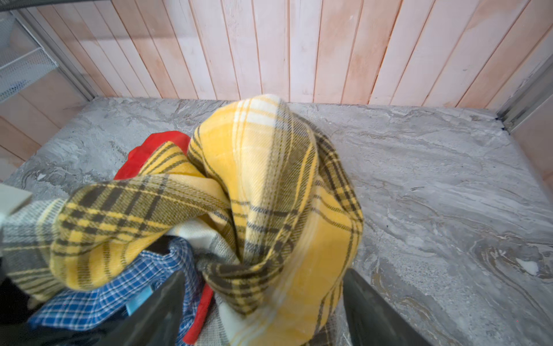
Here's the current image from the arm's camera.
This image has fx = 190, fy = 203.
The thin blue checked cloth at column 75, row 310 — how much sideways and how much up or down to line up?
Left 0.134m, then down 0.060m
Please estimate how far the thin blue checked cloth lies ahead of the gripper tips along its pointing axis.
0.020m
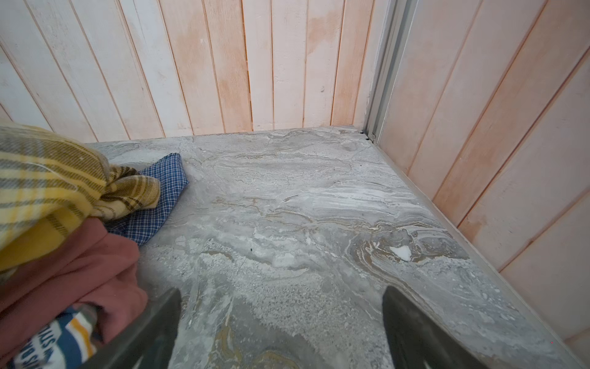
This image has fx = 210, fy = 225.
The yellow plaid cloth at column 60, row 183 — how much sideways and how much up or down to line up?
Left 0.124m, then up 0.034m
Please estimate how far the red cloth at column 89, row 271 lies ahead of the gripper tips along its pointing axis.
0.049m
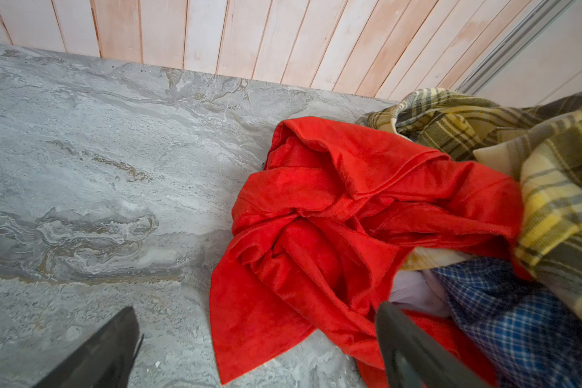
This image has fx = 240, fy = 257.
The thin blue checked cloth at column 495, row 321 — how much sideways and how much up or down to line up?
Right 0.165m, then down 0.067m
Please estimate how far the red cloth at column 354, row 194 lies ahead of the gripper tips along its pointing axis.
0.107m
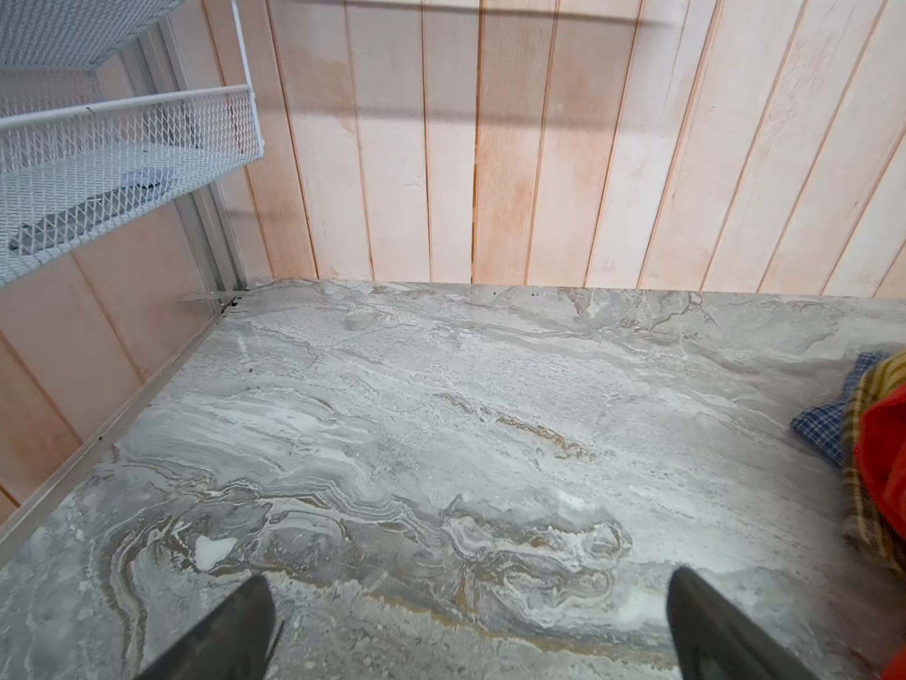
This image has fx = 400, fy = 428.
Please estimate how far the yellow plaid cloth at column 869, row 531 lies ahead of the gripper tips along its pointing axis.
0.089m
